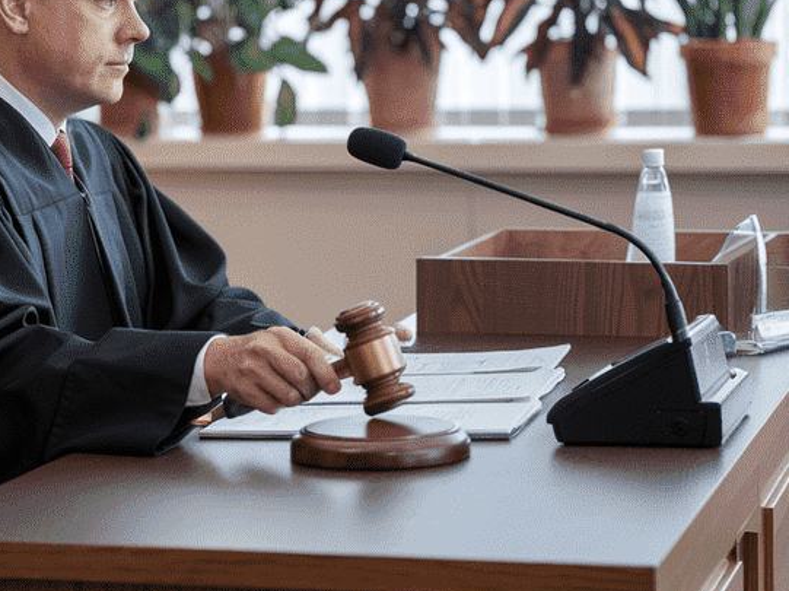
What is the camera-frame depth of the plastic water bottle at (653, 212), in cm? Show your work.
Opposite edges: (651, 148), (644, 260)
Real size across the line of sight ~ 12.9 cm
Size in the image = sqrt((651 - 644)**2 + (260 - 148)**2) = 112 px
Focal length ~ 2640 px
Depth = focal length * real size / size in the image = 2640 * 12.9 / 112 = 304.1 cm
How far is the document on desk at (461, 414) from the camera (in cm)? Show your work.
Opposite edges: (203, 429), (532, 418)
Real size across the line of sight ~ 30.9 cm
Size in the image = sqrt((532 - 203)**2 + (429 - 418)**2) = 329 px
Depth = focal length * real size / size in the image = 2640 * 30.9 / 329 = 248.0 cm
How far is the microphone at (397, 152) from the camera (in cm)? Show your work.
Opposite edges: (360, 126), (685, 313)
Real size across the line of sight ~ 35.4 cm
Size in the image = sqrt((685 - 360)**2 + (313 - 126)**2) = 375 px
Depth = focal length * real size / size in the image = 2640 * 35.4 / 375 = 249.2 cm
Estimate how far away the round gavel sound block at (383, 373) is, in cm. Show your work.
Opposite edges: (291, 444), (469, 444)
Real size across the line of sight ~ 15.8 cm
Size in the image = 469 - 291 = 178 px
Depth = focal length * real size / size in the image = 2640 * 15.8 / 178 = 234.3 cm
